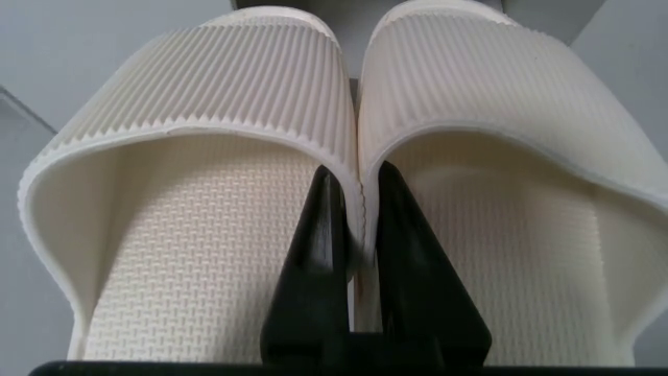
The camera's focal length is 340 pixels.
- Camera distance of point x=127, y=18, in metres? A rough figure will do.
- 0.24 metres.
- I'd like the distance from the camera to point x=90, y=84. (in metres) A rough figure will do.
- 0.29 metres.
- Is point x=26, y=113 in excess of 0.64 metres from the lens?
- No.
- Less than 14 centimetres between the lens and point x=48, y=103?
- No.
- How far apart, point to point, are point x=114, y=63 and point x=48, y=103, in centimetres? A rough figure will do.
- 10 centimetres.
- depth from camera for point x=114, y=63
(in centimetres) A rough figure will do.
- 27 centimetres.
